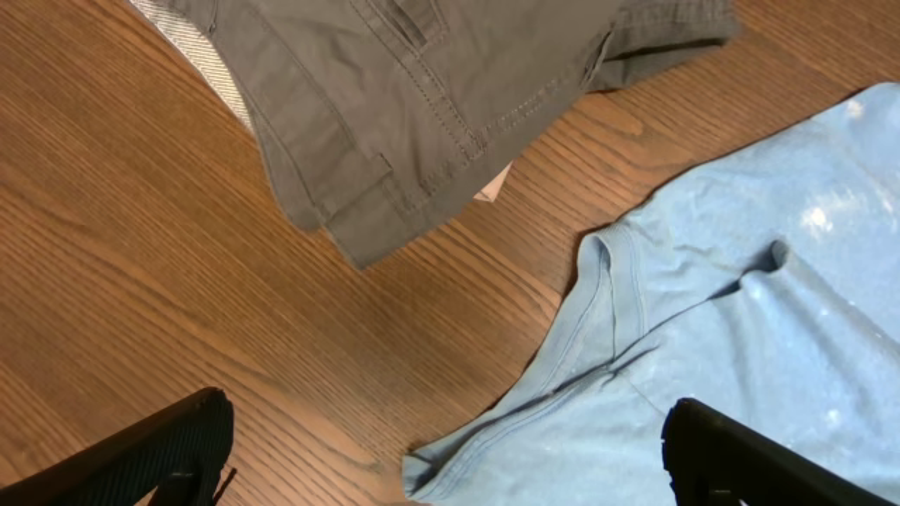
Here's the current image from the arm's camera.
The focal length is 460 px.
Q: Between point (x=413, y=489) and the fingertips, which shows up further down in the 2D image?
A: Point (x=413, y=489).
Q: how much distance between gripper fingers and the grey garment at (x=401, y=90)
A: 18.9cm.
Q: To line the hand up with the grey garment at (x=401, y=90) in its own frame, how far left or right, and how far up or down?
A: 2.6cm left, then 4.4cm up.
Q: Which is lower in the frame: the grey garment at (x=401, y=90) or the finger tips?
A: The finger tips.
